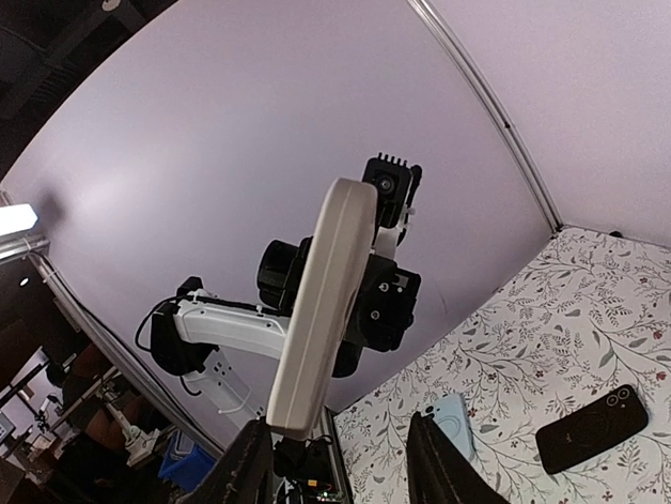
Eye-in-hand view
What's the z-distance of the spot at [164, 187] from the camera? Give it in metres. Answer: The estimated depth of the spot at [164, 187] from the camera is 0.677 metres.
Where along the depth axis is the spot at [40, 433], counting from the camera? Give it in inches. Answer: Looking through the camera, the spot at [40, 433] is about 96.1 inches away.
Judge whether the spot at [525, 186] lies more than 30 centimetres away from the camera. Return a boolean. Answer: True
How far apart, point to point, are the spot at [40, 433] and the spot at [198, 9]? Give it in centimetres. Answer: A straight line from the spot at [40, 433] to the spot at [198, 9] would be 392.9 centimetres long.
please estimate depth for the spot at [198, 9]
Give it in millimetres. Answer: The range from the camera to the spot at [198, 9] is 607 millimetres.
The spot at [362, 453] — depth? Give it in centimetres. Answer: The spot at [362, 453] appears at a camera distance of 61.0 centimetres.
